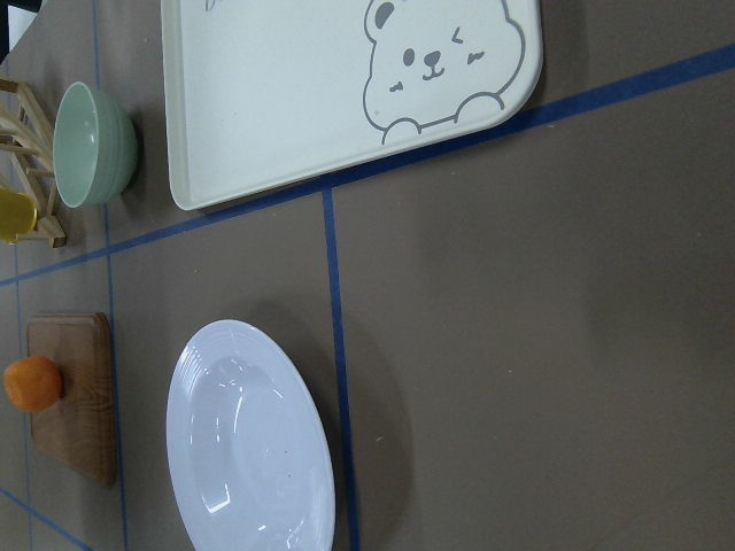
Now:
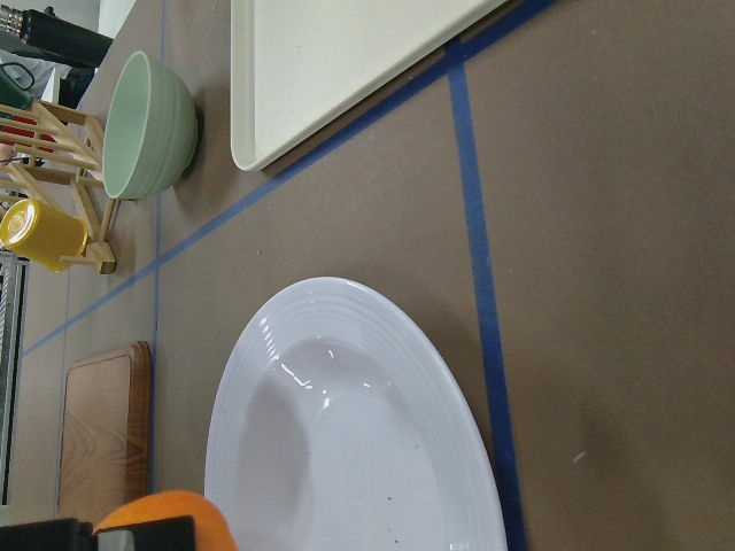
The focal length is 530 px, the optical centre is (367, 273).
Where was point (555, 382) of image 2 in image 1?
[370, 399]
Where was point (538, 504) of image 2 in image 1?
[359, 460]
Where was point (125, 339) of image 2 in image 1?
[83, 307]
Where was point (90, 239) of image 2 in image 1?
[39, 214]
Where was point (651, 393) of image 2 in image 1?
[409, 412]
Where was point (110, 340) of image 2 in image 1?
[68, 304]
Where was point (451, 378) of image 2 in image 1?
[310, 401]
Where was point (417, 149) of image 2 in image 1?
[303, 235]
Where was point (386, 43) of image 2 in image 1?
[283, 150]
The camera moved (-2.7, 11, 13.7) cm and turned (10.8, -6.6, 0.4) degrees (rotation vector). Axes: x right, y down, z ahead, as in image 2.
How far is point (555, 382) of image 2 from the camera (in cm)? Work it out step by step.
In image 1: (370, 399)
Lens distortion: small
Corrected for the turn = (370, 399) rotated by (-10.8, 6.6, -0.4) degrees = (435, 512)
Disparity in y = 512 - 382 = 130 px
Pixels from centre = 512 - 273 = 239 px
Depth = (focal length * move down - pixels from centre * move ahead) / disparity = (530 * 11 - 239 * 13.7) / 130 = (5830 - 3274.3) / 130 = 2555.7 / 130 = 19.7 cm
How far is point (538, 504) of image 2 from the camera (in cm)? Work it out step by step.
In image 1: (359, 460)
Lens distortion: small
Corrected for the turn = (359, 460) rotated by (-10.8, 6.6, -0.4) degrees = (424, 583)
Disparity in x = 424 - 538 = -114 px
Pixels from centre = 424 - 367 = 57 px
Depth = (focal length * move right - pixels from centre * move ahead) / disparity = (530 * (-2.7) - 57 * 13.7) / (-114) = (-1431 - 780.9) / (-114) = -2211.9 / (-114) = 19.4 cm
